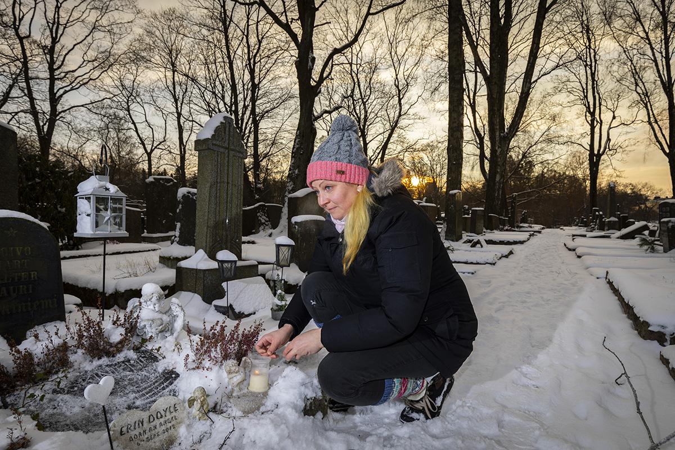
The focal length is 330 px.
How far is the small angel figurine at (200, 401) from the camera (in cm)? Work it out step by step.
Edge pixels: (197, 386), (199, 420)
Physical size ≈ 18.6 cm
Size in pixels = sqrt((199 - 197)^2 + (420 - 386)^2) = 34 px
Distance from the camera = focal length * physical size / size in pixels = 330 * 18.6 / 34 = 180.5 cm
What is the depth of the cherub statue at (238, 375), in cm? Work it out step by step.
Edge pixels: (234, 360), (234, 393)
Physical size ≈ 20.5 cm
Size in pixels = 393 - 360 = 33 px
Distance from the camera = focal length * physical size / size in pixels = 330 * 20.5 / 33 = 205.0 cm
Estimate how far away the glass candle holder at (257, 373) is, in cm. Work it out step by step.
Edge pixels: (261, 355), (258, 393)
Physical size ≈ 22.2 cm
Size in pixels = sqrt((261 - 258)^2 + (393 - 355)^2) = 38 px
Distance from the camera = focal length * physical size / size in pixels = 330 * 22.2 / 38 = 192.8 cm
